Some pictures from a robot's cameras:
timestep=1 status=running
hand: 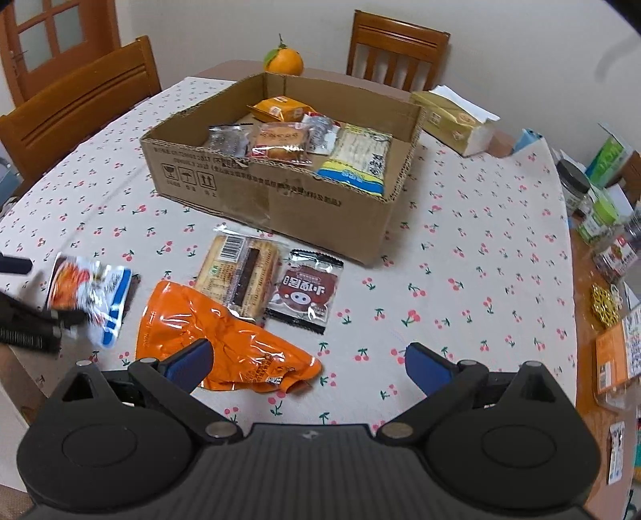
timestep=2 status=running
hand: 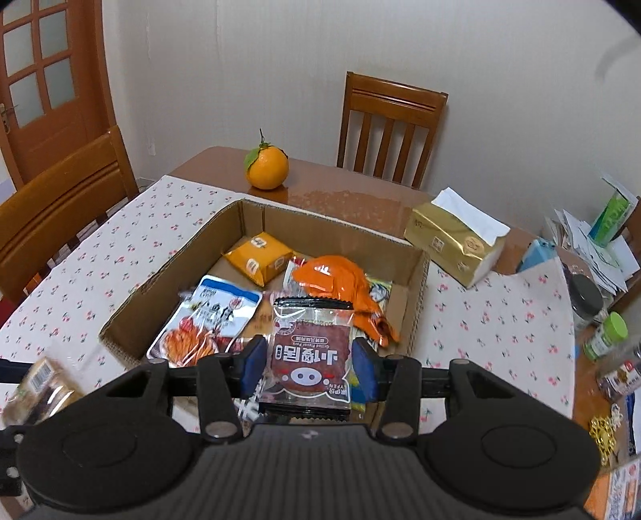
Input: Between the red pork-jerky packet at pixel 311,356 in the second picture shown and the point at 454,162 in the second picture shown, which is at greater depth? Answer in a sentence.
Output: Out of the red pork-jerky packet at pixel 311,356 in the second picture shown and the point at 454,162 in the second picture shown, the one further from the camera is the point at 454,162 in the second picture shown.
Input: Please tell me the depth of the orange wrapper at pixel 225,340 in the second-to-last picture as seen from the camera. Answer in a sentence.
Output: Along the camera's viewing axis, the orange wrapper at pixel 225,340 in the second-to-last picture is 19.0 cm out.
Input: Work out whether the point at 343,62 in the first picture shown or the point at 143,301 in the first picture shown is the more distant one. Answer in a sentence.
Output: Of the point at 343,62 in the first picture shown and the point at 143,301 in the first picture shown, the one sitting further away is the point at 343,62 in the first picture shown.
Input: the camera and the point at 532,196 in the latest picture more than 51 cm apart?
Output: yes
